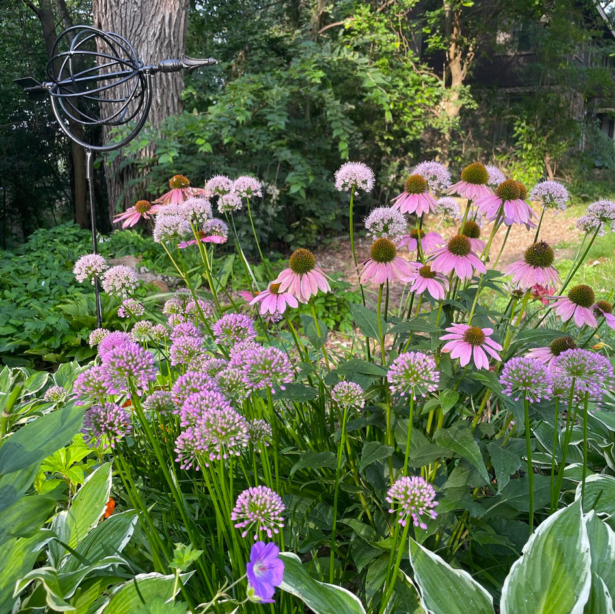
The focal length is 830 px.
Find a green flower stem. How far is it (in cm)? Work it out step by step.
Pixel: (335, 495)
Edge pixels: (330, 582), (344, 406)
Size in pixels = √((344 − 330)² + (582 − 406)²) = 177 px
True size ≈ 22.6 cm
Distance from the camera = focal length × true size ÷ size in pixels = 830 × 22.6 ÷ 177 = 106.0 cm
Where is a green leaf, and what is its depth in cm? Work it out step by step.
Pixel: (463, 445)
Edge pixels: (446, 428), (489, 481)
Size in pixels = √((489 − 446)² + (481 − 428)²) = 68 px
True size ≈ 9.2 cm
Distance from the camera = focal length × true size ÷ size in pixels = 830 × 9.2 ÷ 68 = 112.3 cm
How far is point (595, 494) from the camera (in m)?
1.297
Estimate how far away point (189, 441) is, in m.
0.986
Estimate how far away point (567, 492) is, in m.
1.359
